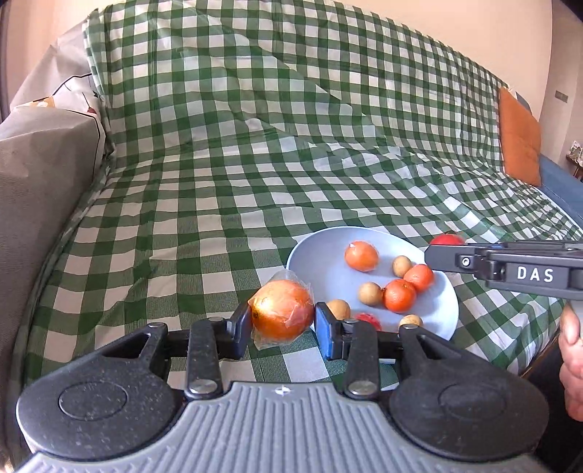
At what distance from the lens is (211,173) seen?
0.486 m

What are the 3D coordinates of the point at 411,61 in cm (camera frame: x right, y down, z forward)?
(38.9, -55.6, 62.4)

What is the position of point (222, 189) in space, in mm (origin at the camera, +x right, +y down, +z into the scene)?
(-104, -90, 441)

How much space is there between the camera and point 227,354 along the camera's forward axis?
9.7 centimetres

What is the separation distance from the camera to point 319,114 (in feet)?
1.972

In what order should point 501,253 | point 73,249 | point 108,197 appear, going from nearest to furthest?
1. point 501,253
2. point 73,249
3. point 108,197

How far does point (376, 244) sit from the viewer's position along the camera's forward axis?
0.348 meters

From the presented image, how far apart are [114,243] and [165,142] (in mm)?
307

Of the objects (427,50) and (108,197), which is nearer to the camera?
(108,197)

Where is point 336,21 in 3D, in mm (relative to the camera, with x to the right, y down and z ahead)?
(137, -583, 526)

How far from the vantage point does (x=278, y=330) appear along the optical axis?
137mm

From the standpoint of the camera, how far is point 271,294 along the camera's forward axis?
5.75 inches

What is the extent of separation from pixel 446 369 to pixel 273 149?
55.1cm

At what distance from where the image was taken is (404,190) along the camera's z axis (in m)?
0.536

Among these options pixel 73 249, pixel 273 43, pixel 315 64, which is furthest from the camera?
pixel 315 64

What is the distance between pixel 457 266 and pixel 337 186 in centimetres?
37.0

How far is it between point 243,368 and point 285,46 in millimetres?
652

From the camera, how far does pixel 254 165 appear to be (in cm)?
52.7

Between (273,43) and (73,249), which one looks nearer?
(73,249)

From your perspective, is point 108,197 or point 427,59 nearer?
point 108,197

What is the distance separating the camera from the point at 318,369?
0.215 m

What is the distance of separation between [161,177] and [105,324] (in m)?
0.321

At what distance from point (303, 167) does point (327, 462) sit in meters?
0.552
